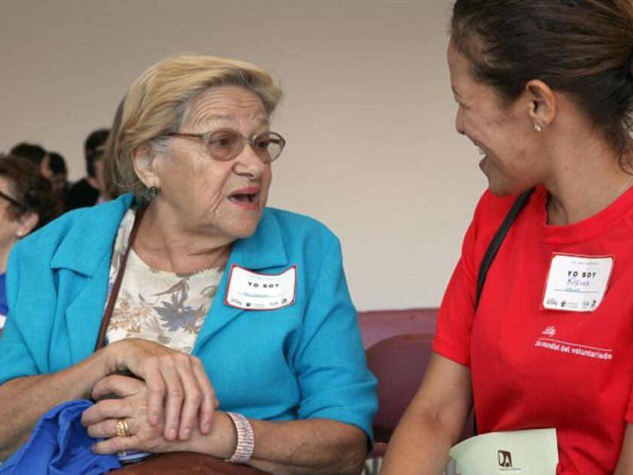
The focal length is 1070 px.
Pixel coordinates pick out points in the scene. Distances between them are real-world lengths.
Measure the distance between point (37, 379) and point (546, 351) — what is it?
1.15m

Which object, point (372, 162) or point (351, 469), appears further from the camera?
point (372, 162)

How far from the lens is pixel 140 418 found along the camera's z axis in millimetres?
2249

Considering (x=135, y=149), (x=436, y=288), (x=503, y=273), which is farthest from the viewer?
(x=436, y=288)

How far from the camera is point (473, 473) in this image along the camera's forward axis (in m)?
2.19

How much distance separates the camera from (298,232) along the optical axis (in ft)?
9.00

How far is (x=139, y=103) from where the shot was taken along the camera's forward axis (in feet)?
8.83

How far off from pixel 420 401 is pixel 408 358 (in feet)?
1.93

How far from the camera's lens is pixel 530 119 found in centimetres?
205

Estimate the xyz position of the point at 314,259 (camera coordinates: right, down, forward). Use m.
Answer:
(-0.01, 0.05, 2.69)

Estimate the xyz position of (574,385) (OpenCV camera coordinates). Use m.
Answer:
(0.49, 0.28, 2.01)

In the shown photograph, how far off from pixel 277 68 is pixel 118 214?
11.8 ft

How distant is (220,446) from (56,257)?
0.70 meters

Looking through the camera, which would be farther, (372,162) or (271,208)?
(372,162)

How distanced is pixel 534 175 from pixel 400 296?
4.13m

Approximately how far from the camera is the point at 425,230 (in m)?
6.17

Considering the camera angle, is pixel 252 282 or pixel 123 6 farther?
pixel 123 6

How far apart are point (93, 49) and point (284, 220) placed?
168 inches

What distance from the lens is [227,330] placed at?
2556 millimetres

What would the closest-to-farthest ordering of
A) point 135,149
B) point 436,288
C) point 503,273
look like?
point 503,273
point 135,149
point 436,288

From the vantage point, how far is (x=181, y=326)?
262 centimetres

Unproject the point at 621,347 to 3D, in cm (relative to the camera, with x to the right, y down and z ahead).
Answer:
(56, 20, 196)

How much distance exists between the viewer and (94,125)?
680 cm
